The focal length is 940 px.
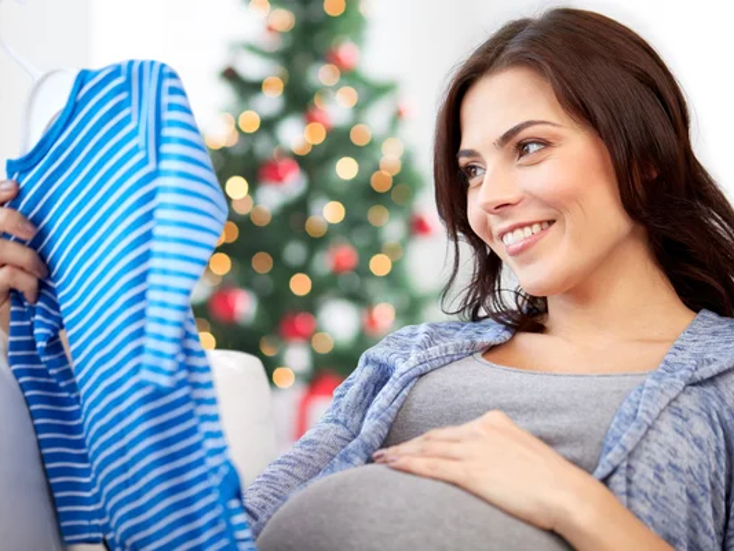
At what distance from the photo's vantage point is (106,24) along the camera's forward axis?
453 cm

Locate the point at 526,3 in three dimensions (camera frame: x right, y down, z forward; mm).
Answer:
(758, -1291, 4433)

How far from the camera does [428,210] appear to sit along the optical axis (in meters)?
4.69

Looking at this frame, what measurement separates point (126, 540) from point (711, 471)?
0.74 meters

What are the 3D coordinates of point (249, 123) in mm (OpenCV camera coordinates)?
(-461, -600, 3702)

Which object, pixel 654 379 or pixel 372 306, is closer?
pixel 654 379

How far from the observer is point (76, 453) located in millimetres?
1241

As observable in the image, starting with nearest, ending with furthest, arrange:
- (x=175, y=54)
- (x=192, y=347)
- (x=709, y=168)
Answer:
(x=192, y=347)
(x=709, y=168)
(x=175, y=54)

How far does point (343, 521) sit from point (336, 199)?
8.91ft

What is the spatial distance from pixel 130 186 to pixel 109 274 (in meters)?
0.10

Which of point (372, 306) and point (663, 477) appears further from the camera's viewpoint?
point (372, 306)

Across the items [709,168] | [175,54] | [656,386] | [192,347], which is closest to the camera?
[192,347]

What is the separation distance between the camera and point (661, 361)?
134 cm

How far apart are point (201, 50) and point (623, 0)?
2.05 meters

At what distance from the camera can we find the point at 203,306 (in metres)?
3.69

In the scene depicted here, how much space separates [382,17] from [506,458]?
13.3ft

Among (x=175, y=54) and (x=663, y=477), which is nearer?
(x=663, y=477)

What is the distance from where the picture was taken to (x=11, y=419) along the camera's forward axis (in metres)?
1.24

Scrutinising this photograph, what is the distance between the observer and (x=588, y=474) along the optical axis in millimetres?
1173

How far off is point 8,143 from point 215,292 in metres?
1.14

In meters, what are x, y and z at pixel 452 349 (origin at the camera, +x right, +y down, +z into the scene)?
(0.14, 0.12, 1.53)

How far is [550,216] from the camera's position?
1419 mm

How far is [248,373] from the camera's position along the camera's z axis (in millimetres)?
1795
